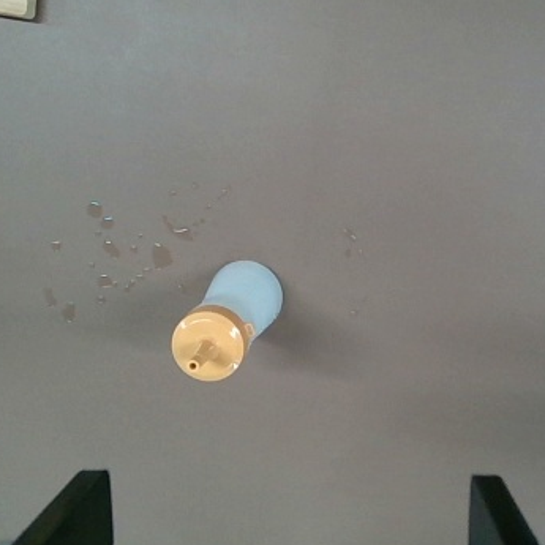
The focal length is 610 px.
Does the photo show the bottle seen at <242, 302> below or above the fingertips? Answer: above
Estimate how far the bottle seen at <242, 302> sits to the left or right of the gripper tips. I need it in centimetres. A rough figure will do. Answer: 6 centimetres left
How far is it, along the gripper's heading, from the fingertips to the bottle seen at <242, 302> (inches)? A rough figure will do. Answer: 13 inches
